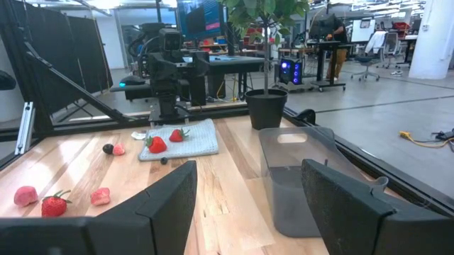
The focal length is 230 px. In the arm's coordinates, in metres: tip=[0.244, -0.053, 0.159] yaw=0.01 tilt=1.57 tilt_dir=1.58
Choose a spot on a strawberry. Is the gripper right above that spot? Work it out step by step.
Strawberry: at (52, 206)
Where the gripper would land: below the picture
Offset right in the picture ≈ -0.270 m
Offset up in the picture ≈ 0.184 m
Picture right, in the arm's axes = (cos(yaw), sin(yaw)) = (cos(0.01), sin(0.01)) = (1.000, 0.010)
Picture up, in the arm's axes = (-sin(yaw), cos(yaw)) = (-0.010, 1.000)
Move = offset right × picture right + offset up × picture up = -0.270 × (1.000, 0.010) + 0.184 × (-0.010, 1.000) = (-0.272, 0.181) m
Target = tip + move = (0.244, -0.053) + (-0.272, 0.181) = (-0.028, 0.128) m
Distance to move = √((-0.272)² + 0.181²) = 0.327 m
Lined up (within 0.02 m)? 0.327 ≥ 0.02, so no
